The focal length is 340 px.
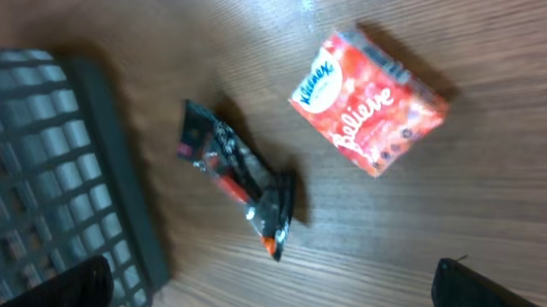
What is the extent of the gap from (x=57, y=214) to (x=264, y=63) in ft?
0.807

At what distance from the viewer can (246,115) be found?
267mm

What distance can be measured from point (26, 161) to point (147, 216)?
15.4 cm

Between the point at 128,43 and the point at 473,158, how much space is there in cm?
30.3

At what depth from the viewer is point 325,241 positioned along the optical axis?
0.887 ft

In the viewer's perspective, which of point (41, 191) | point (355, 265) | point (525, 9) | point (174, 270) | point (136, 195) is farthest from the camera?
point (174, 270)

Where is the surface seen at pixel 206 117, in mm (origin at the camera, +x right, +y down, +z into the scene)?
(-53, -28, 268)

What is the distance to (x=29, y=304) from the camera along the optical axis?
0.214 ft

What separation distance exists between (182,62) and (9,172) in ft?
0.569

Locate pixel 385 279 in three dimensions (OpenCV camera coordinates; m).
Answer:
(0.084, 0.095, 0.251)

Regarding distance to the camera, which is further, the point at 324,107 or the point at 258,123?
the point at 258,123

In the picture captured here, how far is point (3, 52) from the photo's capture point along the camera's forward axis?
295mm

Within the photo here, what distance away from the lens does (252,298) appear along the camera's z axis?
0.361 meters

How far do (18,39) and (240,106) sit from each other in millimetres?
390

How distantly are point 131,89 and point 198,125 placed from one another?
114 millimetres

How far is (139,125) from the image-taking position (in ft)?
1.173

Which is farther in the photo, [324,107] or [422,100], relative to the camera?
[324,107]

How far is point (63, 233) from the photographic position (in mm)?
321

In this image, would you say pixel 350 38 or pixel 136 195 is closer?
pixel 350 38

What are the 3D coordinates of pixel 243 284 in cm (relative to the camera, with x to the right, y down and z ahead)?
(-3.3, 14.2, 36.2)

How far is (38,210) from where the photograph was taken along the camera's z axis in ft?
0.988

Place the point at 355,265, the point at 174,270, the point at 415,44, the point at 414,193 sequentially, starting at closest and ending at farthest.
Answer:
1. the point at 415,44
2. the point at 414,193
3. the point at 355,265
4. the point at 174,270

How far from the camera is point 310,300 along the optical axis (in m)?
0.309
